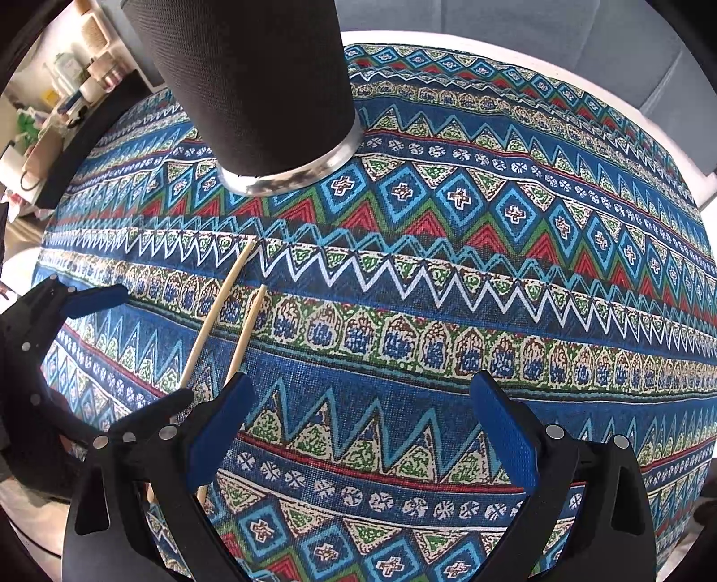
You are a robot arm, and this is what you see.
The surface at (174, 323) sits 15cm from the camera.
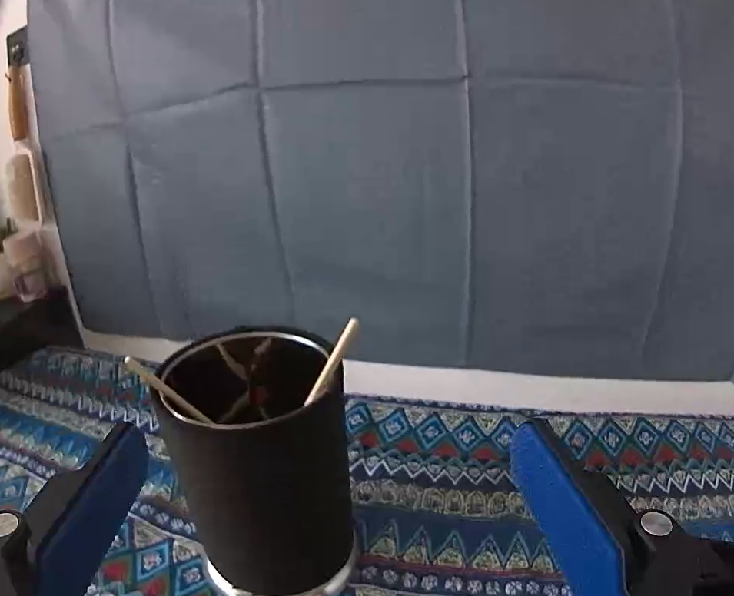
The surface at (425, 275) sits 48cm from the camera.
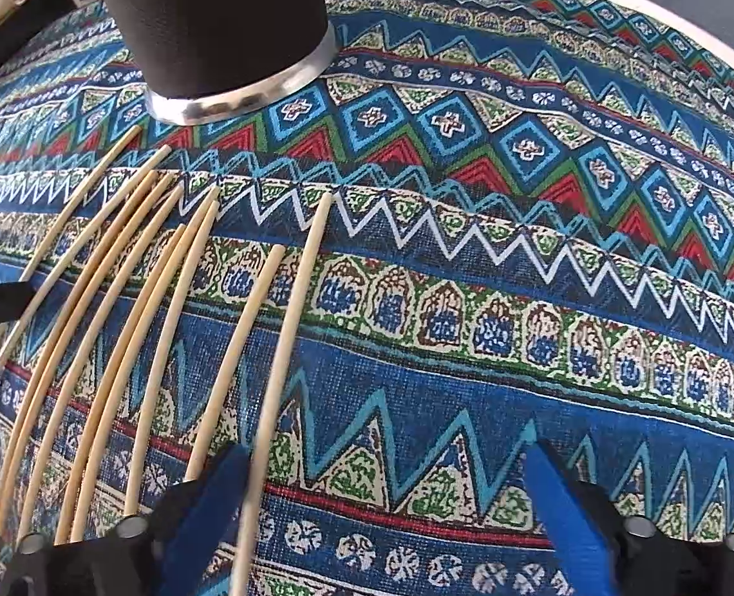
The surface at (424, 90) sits 17cm from the camera.
